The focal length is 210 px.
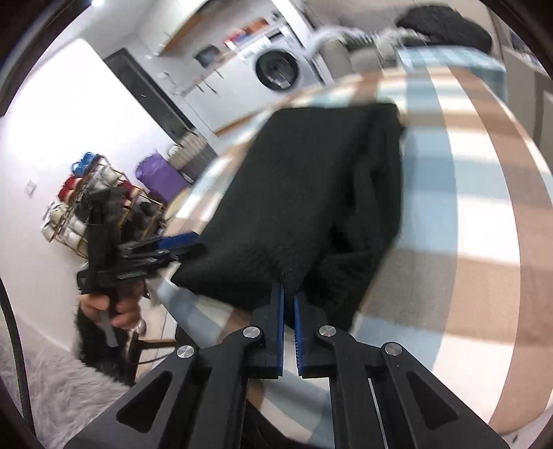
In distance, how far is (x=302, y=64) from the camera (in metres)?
1.52

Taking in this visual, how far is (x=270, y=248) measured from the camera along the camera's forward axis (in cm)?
16.0

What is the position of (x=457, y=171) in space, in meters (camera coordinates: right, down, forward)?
(0.177, -0.070, 0.157)

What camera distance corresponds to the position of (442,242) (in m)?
0.14

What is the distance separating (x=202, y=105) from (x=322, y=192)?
320.9cm

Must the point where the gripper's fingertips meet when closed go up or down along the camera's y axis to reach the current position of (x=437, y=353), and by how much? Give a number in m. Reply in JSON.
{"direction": "down", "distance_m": 0.042}

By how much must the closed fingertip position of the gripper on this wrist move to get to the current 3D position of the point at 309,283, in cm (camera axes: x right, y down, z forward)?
(1.6, -0.4, 2.3)

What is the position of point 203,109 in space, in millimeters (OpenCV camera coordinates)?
(-1203, -1891, 2503)

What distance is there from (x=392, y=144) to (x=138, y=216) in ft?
5.99

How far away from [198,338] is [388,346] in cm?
21.9

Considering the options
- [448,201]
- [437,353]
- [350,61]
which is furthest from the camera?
[350,61]

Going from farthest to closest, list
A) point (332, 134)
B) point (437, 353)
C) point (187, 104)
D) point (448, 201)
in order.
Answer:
point (187, 104)
point (332, 134)
point (448, 201)
point (437, 353)

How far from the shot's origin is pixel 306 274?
5.68 inches

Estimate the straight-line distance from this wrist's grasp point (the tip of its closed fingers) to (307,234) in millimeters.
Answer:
49

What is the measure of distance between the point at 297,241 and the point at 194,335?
17.9 centimetres

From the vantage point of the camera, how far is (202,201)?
0.40 meters

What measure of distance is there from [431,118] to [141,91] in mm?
3807

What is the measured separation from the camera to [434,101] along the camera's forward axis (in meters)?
0.23

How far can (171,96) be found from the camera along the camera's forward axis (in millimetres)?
2311

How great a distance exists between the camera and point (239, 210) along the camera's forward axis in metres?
0.21

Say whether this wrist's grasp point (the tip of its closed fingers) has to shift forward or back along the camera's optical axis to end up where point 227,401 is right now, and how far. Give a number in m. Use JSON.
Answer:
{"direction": "back", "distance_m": 0.080}

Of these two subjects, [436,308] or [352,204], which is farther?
[352,204]

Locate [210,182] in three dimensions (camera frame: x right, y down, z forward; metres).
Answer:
(-0.167, -0.123, 0.434)

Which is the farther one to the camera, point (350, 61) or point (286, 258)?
point (350, 61)

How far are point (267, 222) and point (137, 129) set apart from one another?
2.14 m

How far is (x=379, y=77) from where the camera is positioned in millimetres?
366

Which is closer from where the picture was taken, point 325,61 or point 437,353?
point 437,353
